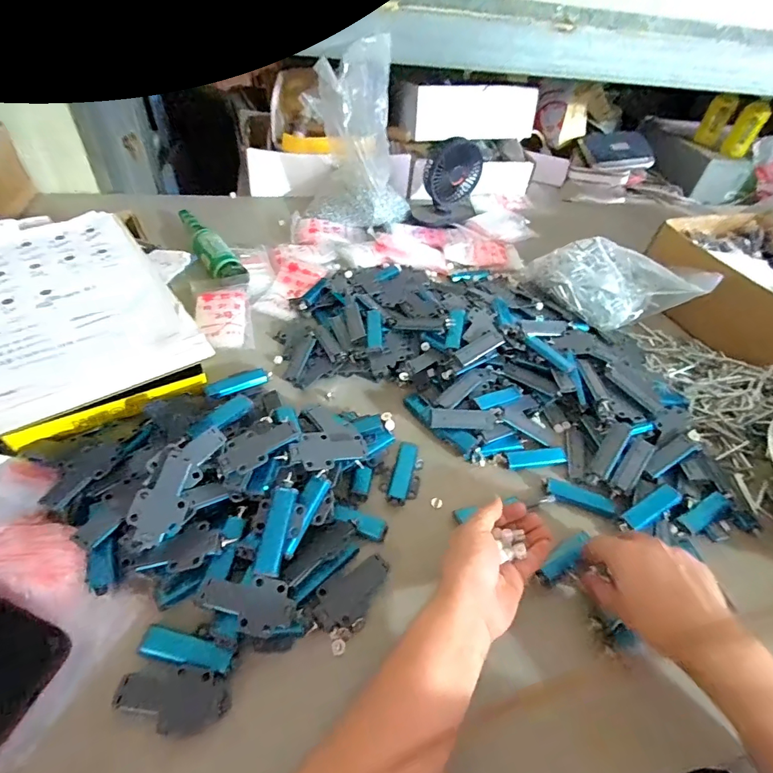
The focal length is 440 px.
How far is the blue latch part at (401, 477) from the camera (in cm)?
48.9
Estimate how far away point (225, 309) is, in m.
0.63
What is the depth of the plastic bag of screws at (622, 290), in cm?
71.0
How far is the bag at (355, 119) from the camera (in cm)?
79.1
